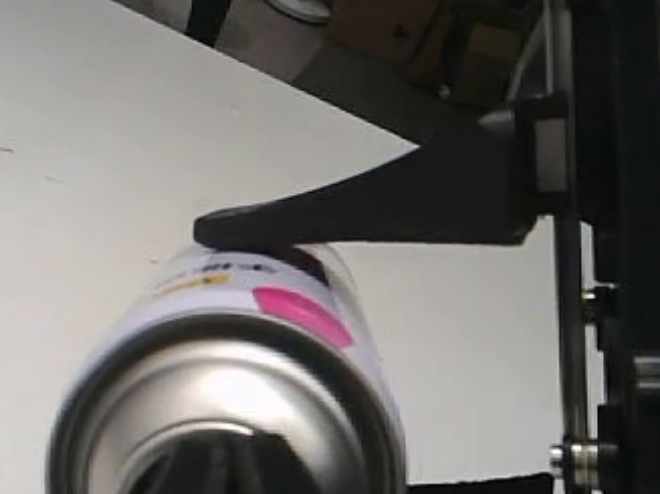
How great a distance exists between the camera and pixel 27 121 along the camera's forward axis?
0.516 meters

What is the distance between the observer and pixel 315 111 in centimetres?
70.0

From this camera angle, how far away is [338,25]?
3.581 metres

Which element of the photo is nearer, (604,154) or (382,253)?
(604,154)

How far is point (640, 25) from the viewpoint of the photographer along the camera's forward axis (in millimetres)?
181

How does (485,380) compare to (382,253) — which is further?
(382,253)

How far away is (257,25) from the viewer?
3426mm

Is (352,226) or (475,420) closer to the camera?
(352,226)

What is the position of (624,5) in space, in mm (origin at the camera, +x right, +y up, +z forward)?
(51, 42, 182)

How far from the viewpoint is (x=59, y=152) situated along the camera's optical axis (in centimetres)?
50.4

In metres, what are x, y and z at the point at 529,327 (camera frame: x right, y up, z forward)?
(0.108, -0.044, 0.558)

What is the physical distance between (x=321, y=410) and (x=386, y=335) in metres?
0.351

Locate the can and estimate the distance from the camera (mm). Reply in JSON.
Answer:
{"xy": [319, 357], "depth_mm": 142}

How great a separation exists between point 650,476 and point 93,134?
42.1 cm

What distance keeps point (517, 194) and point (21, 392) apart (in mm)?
227

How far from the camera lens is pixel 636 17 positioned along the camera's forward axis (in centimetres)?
18.1

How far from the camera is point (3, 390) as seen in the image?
34.7cm

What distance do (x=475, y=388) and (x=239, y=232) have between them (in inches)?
12.14
